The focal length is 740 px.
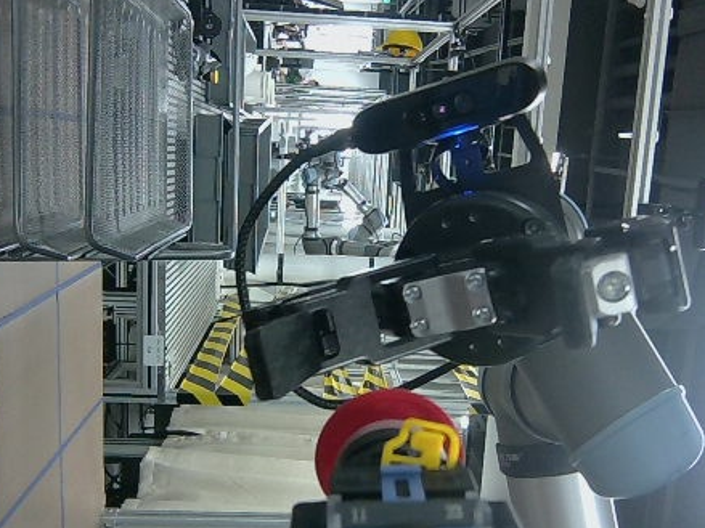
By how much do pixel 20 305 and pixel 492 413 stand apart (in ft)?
2.17

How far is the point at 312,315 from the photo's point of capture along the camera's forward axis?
26.4cm

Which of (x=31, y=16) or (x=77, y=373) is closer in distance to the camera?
(x=31, y=16)

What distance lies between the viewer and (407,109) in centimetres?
32.2

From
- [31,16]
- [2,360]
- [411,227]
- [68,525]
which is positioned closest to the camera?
[411,227]

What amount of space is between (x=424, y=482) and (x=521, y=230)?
0.576ft

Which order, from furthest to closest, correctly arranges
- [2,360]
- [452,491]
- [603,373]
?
[2,360], [603,373], [452,491]

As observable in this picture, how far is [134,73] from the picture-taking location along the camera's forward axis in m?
0.74

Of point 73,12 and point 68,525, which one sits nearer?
point 73,12

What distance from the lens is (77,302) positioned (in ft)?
3.77

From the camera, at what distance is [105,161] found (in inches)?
26.14

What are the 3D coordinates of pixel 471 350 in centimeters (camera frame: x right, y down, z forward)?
(4.4, 3.2, 27.5)

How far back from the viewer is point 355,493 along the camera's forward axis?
0.14 metres

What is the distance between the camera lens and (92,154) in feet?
2.06

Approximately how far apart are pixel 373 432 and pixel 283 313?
0.322 feet

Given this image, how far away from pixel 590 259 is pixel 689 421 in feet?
0.82

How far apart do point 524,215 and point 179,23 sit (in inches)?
26.77

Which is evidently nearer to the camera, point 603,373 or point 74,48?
point 603,373

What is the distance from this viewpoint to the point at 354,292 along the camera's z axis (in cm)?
26.7

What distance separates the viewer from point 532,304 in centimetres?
24.3

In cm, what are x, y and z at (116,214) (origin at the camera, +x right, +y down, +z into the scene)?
(-22.8, -4.8, 71.5)

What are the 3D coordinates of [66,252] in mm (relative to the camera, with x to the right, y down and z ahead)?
(-264, -10, 683)

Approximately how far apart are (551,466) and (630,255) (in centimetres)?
29.6
